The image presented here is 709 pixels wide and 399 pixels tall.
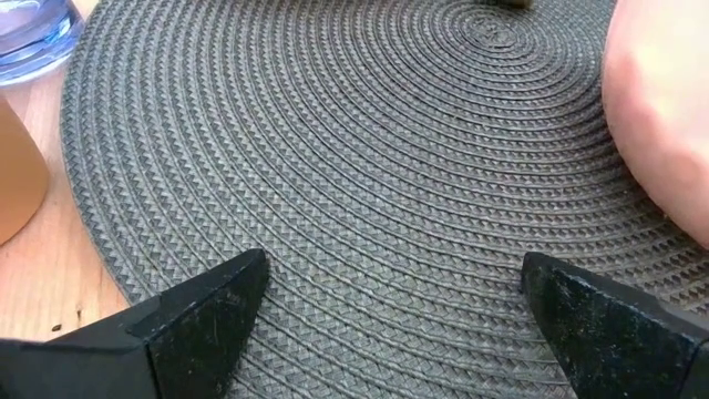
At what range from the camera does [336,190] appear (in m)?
0.130

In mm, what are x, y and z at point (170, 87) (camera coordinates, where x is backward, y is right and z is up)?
(-138, -73, 45)

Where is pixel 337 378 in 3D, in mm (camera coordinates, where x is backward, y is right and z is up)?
(-94, -5, -46)

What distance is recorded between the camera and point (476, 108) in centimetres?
16.4

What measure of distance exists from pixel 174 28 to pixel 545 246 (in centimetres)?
17.3

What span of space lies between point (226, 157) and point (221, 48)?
5.7 centimetres

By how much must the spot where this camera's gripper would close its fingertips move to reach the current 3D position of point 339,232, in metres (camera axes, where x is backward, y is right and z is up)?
(-0.011, -0.016, 0.009)

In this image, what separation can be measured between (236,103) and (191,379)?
0.338 feet

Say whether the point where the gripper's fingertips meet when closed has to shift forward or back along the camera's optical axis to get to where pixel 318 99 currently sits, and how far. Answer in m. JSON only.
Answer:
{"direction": "forward", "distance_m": 0.040}

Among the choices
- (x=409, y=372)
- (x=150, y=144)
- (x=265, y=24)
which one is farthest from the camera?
(x=265, y=24)

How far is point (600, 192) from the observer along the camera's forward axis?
148mm

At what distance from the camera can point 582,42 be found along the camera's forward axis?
0.654 feet

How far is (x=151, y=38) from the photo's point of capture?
0.147 m

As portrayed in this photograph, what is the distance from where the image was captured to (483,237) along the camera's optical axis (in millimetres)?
126

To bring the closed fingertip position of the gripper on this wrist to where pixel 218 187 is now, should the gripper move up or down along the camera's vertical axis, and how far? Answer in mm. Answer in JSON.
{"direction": "up", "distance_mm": 24}

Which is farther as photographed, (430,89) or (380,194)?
(430,89)

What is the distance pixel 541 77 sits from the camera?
0.181 m

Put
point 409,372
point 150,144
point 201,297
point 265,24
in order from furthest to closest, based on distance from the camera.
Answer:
point 265,24
point 150,144
point 409,372
point 201,297

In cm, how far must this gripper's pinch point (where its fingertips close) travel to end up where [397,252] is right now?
1.0

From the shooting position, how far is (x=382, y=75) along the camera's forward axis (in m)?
0.164

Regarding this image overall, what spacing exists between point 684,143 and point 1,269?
22.0 cm

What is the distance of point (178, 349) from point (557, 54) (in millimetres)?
217

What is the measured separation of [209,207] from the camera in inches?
4.63

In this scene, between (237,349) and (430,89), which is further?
(430,89)

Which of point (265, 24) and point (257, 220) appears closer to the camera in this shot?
point (257, 220)

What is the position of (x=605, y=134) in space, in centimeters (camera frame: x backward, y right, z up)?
(-16.6, 11.6, 3.2)

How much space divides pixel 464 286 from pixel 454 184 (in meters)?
0.042
